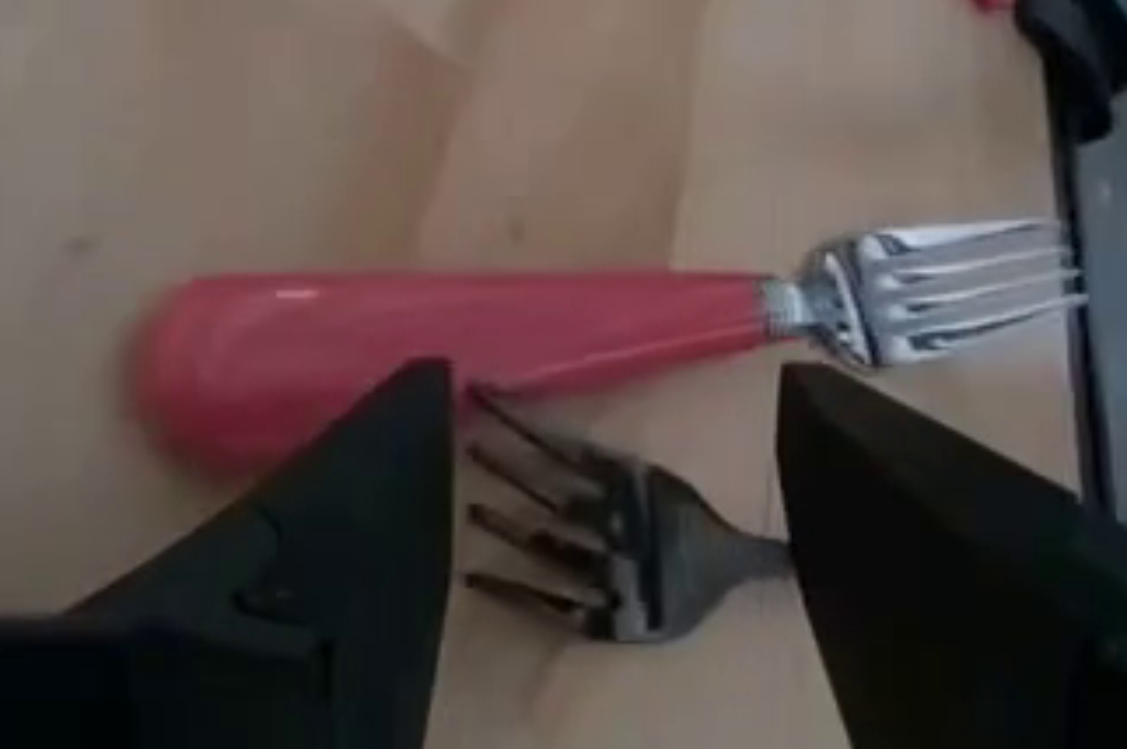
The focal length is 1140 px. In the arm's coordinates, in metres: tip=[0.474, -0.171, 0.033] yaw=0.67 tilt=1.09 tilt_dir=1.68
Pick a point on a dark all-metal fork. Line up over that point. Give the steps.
Dark all-metal fork: at (582, 544)
Where the gripper would land: (386, 494)
Offset right in the image ≈ 0.029 m
Offset up in the image ≈ -0.002 m
Image right, in the arm's axes = (cos(yaw), sin(yaw)) = (cos(0.67), sin(0.67)) = (0.784, 0.621)
Image up, in the arm's axes = (-sin(yaw), cos(yaw)) = (-0.621, 0.784)
Move = offset right × image right + offset up × image up = 0.029 × (0.784, 0.621) + (-0.002) × (-0.621, 0.784) = (0.024, 0.016) m
New position = tip + move = (0.474, -0.171) + (0.024, 0.016) = (0.498, -0.155) m
Distance to move = √(0.024² + 0.016²) = 0.029 m
Lined up before the move (within 0.02 m)? 0.029 ≥ 0.02, so no
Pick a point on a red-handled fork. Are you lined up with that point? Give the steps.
Red-handled fork: at (565, 320)
Where the gripper would land: (386, 494)
Offset right in the image ≈ 0.020 m
Offset up in the image ≈ 0.026 m
Image right, in the arm's axes = (cos(yaw), sin(yaw)) = (cos(0.67), sin(0.67)) = (0.784, 0.621)
Image up, in the arm's axes = (-sin(yaw), cos(yaw)) = (-0.621, 0.784)
Move = offset right × image right + offset up × image up = 0.020 × (0.784, 0.621) + 0.026 × (-0.621, 0.784) = (0.000, 0.033) m
New position = tip + move = (0.474, -0.171) + (0.000, 0.033) = (0.474, -0.138) m
Distance to move = √(0.000² + 0.033²) = 0.033 m
Lined up (within 0.02 m)? 0.033 ≥ 0.02, so no
